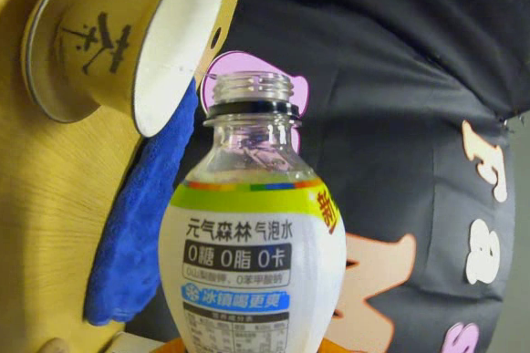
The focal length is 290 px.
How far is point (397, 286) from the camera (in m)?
0.688
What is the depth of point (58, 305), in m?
0.177
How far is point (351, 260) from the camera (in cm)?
66.2
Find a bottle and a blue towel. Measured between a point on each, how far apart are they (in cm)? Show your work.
Bottle: pixel (252, 248), depth ≈ 7.1 cm
Blue towel: pixel (130, 219), depth ≈ 27.5 cm
Offset across the image ≈ 12.8 cm
Depth offset = 27.5 − 7.1 = 20.4 cm
Total distance = √(offset across the image² + depth offset²) = √(12.8² + 20.4²) = 24.1 cm
